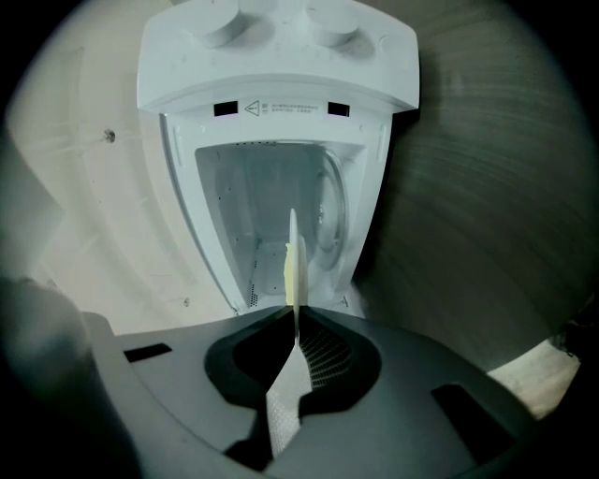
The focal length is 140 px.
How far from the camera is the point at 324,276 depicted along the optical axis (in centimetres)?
33.1

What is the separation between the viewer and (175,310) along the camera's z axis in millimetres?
2654

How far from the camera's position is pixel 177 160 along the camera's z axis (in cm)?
10.2

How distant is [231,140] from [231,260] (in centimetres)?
16.4

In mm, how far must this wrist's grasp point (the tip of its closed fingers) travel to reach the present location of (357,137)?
174

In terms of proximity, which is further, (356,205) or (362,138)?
(356,205)

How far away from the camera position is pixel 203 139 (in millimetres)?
99

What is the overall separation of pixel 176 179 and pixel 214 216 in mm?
60

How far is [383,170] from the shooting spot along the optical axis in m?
0.15

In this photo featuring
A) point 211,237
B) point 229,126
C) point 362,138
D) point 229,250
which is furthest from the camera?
point 229,250

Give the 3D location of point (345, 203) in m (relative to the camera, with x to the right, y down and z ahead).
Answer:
(0.069, -0.052, 0.200)

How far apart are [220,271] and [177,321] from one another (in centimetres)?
437.6

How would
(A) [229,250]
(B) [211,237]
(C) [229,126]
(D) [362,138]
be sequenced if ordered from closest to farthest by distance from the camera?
(C) [229,126] → (D) [362,138] → (B) [211,237] → (A) [229,250]

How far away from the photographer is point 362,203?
173mm

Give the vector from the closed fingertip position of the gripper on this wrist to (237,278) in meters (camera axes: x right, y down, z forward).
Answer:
(-0.098, 0.014, 0.117)

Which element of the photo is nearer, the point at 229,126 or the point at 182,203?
the point at 229,126

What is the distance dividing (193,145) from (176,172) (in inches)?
1.32

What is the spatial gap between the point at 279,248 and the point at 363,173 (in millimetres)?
352

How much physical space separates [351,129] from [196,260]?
5.21 metres

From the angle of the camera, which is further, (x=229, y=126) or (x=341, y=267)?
(x=341, y=267)

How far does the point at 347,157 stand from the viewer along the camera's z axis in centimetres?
17.3

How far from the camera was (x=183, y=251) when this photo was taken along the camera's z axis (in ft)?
11.33

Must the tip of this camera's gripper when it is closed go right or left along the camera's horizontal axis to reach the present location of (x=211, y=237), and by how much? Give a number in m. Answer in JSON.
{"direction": "left", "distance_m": 0.102}

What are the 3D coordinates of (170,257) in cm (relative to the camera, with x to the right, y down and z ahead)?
(-331.5, 49.2, 289.2)

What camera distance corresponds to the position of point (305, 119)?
0.350ft

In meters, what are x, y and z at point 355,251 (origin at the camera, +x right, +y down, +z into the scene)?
(0.090, 0.020, 0.219)
